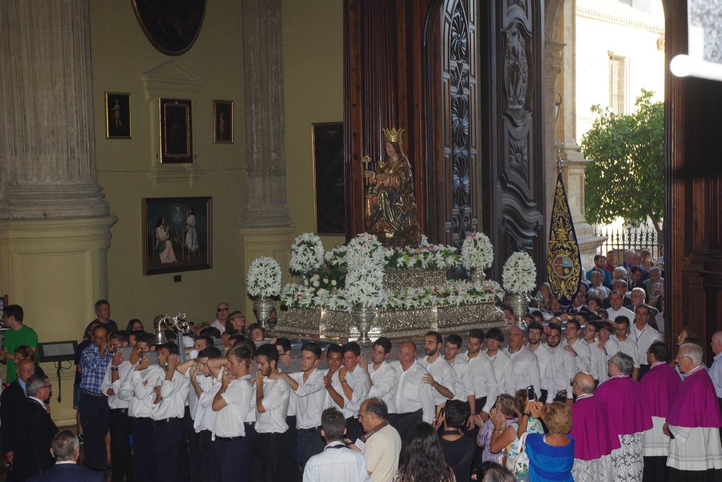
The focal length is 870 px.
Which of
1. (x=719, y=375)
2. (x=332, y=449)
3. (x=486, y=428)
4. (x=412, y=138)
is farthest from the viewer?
(x=412, y=138)

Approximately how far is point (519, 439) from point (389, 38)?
8.24m

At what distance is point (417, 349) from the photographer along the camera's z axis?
1113cm

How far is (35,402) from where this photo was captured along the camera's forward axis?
7445 mm

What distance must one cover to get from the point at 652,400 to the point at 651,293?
6.45m

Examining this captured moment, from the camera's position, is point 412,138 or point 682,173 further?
point 412,138

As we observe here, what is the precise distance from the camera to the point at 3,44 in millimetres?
12164

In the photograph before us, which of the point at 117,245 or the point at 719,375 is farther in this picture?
the point at 117,245

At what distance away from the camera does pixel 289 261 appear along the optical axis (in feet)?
53.1

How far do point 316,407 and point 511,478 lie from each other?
3793 millimetres

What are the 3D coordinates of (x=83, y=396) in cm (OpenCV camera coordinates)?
(-306, 171, 963)

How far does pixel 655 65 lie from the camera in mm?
37656

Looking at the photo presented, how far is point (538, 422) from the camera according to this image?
6383 mm

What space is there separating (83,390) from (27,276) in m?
3.08

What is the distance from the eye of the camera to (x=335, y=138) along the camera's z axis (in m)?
16.0

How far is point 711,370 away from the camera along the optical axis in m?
8.59

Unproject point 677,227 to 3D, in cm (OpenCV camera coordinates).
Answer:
(365, -16, 1010)

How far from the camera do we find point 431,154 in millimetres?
13031

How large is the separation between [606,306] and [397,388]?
562 centimetres

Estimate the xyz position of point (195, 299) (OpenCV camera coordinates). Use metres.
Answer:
(-2.92, 1.03, 15.41)

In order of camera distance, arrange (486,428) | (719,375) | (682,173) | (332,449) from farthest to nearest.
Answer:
(682,173), (719,375), (486,428), (332,449)

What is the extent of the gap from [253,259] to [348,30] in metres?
4.94

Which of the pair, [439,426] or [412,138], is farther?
[412,138]
